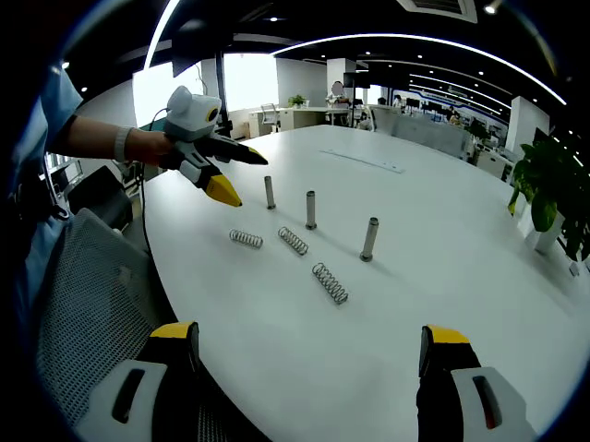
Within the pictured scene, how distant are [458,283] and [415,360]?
0.415 ft

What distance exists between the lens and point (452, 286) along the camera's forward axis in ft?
0.58

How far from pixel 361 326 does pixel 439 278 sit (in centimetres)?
12.8

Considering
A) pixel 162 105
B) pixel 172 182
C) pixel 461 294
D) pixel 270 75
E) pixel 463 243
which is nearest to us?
pixel 461 294

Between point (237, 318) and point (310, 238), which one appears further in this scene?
point (310, 238)

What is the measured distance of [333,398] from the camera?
0.11 metres

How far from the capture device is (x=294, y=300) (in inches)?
7.58

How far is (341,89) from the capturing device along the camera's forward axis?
130.30 inches

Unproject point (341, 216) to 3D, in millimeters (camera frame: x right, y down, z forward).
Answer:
(75, -8, 312)

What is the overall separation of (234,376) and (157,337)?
0.321 ft

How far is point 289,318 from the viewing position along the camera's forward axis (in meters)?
0.17

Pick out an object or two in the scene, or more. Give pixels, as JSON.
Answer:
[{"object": "mesh chair", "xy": [83, 313]}]

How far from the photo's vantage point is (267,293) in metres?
0.20

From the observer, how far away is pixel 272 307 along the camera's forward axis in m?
0.19

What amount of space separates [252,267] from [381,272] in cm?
15.8

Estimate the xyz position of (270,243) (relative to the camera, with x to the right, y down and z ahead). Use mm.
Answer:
(-33, 31, 269)

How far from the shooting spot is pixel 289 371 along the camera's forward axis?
13.1 centimetres

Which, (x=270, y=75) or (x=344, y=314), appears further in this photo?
(x=270, y=75)
